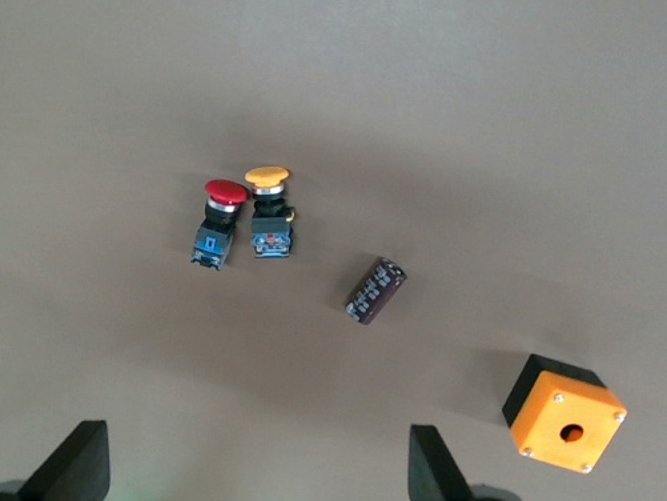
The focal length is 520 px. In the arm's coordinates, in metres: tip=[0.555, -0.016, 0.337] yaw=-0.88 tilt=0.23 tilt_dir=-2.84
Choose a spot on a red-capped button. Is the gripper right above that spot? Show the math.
Red-capped button: pixel (224, 191)
Spot straight below the gripper: (313, 198)
Offset right in the image ~ -0.077 m
Offset up in the image ~ 0.013 m
Image right, in the arm's axes = (cos(yaw), sin(yaw)) = (cos(-0.88), sin(-0.88)) = (0.637, -0.771)
Image up, in the arm's axes = (-sin(yaw), cos(yaw)) = (0.771, 0.637)
Move = offset right * image right + offset up * image up = -0.077 * (0.637, -0.771) + 0.013 * (0.771, 0.637) = (-0.039, 0.068) m
Target = tip + move = (0.555, -0.016) + (-0.039, 0.068) = (0.516, 0.052) m
Distance to move = sqrt((-0.039)**2 + 0.068**2) = 0.078 m
Lined up (within 0.02 m)? 0.078 >= 0.02, so no
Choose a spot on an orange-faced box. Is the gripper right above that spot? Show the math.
Orange-faced box: pixel (562, 413)
Spot straight below the gripper: (313, 198)
Offset right in the image ~ 0.231 m
Offset up in the image ~ -0.186 m
Image right, in the arm's axes = (cos(yaw), sin(yaw)) = (cos(-0.88), sin(-0.88)) = (0.637, -0.771)
Image up, in the arm's axes = (-sin(yaw), cos(yaw)) = (0.771, 0.637)
Move = offset right * image right + offset up * image up = 0.231 * (0.637, -0.771) + (-0.186) * (0.771, 0.637) = (0.004, -0.297) m
Target = tip + move = (0.555, -0.016) + (0.004, -0.297) = (0.559, -0.313) m
Distance to move = sqrt(0.004**2 + (-0.297)**2) = 0.297 m
Lined up (within 0.02 m)? 0.297 >= 0.02, so no
